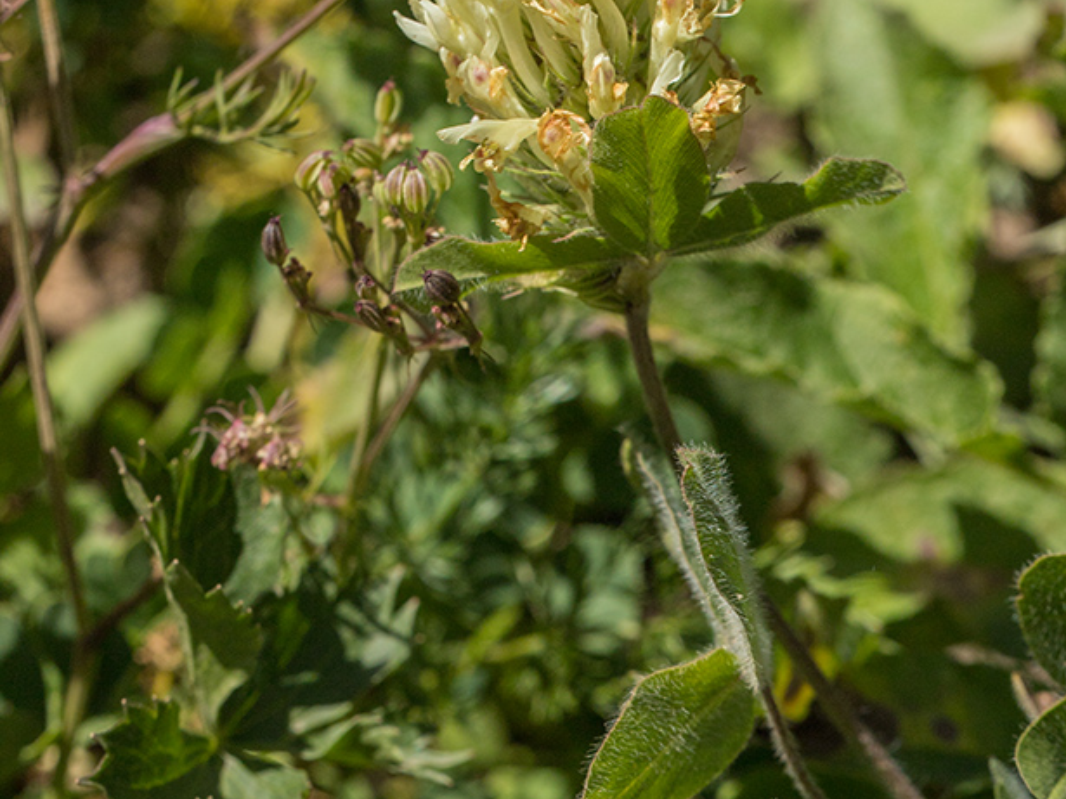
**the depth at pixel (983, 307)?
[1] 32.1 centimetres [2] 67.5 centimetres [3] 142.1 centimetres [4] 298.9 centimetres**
1

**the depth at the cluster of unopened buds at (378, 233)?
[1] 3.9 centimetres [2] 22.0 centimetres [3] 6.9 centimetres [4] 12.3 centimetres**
2

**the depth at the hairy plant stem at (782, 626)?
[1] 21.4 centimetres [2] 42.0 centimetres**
1

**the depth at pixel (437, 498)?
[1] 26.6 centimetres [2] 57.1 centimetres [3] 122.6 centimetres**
1

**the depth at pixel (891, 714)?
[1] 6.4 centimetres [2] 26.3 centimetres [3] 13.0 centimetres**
2

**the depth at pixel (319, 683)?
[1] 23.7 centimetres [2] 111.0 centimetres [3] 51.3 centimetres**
1

